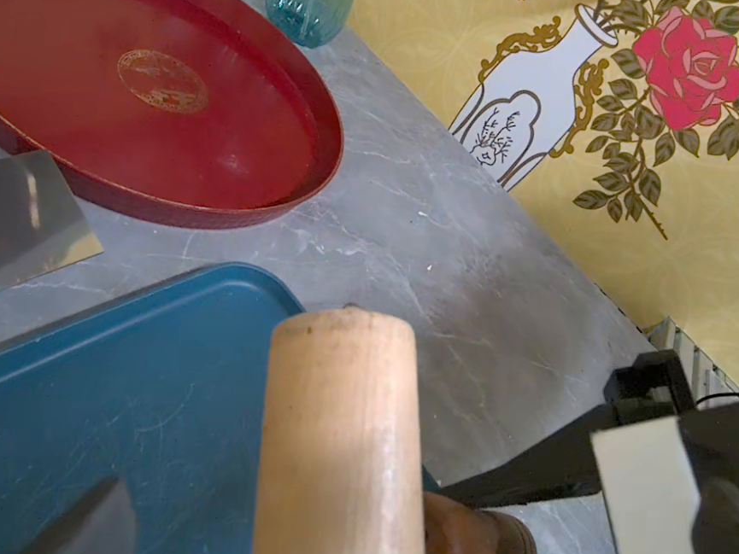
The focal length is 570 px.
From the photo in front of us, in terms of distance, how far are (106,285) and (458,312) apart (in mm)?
277

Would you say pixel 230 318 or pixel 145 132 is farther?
pixel 145 132

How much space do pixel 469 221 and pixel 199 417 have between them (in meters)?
0.366

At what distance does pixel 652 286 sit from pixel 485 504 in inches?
23.84

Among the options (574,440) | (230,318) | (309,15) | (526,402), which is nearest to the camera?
(574,440)

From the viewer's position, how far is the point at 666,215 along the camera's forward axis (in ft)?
2.255

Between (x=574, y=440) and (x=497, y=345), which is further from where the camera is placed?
(x=497, y=345)

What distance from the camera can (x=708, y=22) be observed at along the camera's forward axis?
0.590m

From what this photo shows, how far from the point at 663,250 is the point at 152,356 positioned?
2.044 ft

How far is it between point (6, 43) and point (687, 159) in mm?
683

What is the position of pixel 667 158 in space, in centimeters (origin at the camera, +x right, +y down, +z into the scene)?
(36.4, -13.7, 66.3)

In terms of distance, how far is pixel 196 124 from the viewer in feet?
1.470

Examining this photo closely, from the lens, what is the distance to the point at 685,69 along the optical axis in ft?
2.030

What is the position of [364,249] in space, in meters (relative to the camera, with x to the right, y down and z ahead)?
(-0.003, -0.024, 0.474)

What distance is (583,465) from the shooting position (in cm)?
20.3

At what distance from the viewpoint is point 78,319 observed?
0.313m

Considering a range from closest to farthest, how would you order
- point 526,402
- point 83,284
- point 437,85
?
1. point 83,284
2. point 526,402
3. point 437,85

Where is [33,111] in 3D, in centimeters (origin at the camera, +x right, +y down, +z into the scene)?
(-21.4, -10.1, 36.9)

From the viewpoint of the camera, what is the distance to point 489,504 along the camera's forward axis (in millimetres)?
218

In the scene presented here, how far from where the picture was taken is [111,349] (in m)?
0.310

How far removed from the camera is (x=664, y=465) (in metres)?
0.136

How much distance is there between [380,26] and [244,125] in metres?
0.401

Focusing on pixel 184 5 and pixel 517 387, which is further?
pixel 184 5
